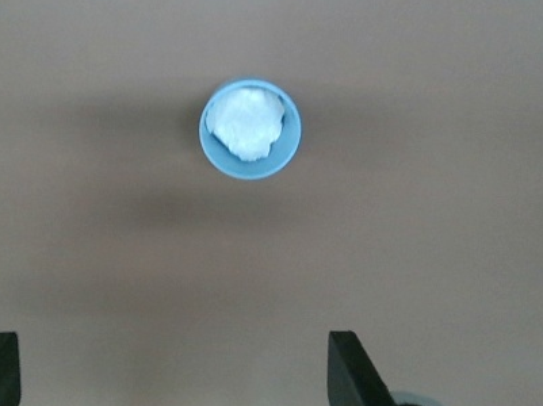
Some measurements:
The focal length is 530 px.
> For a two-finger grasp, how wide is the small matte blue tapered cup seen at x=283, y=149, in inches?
Maybe 3 in.
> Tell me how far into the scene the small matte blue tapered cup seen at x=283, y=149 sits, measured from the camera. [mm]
Roughly 456 mm from the viewpoint.
